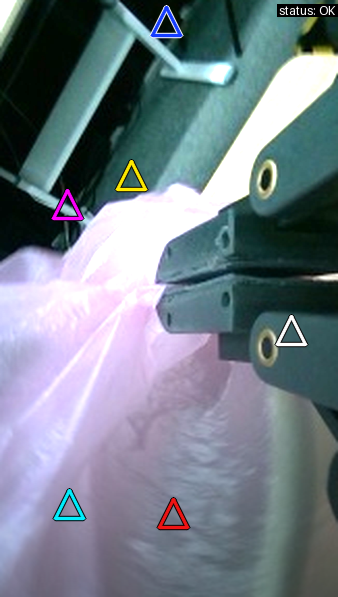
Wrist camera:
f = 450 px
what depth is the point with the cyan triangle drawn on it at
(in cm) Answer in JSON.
{"answer_cm": 17.6}
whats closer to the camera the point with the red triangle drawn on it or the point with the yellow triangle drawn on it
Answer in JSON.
{"answer": "point with the red triangle drawn on it"}
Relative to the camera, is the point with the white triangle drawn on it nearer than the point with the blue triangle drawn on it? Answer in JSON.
{"answer": true}
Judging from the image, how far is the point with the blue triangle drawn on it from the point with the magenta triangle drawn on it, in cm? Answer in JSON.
{"answer_cm": 86.2}
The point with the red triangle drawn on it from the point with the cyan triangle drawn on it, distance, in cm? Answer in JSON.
{"answer_cm": 4.3}
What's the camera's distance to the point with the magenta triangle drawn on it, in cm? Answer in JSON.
{"answer_cm": 190.2}
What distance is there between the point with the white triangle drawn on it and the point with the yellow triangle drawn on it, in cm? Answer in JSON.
{"answer_cm": 193.0}
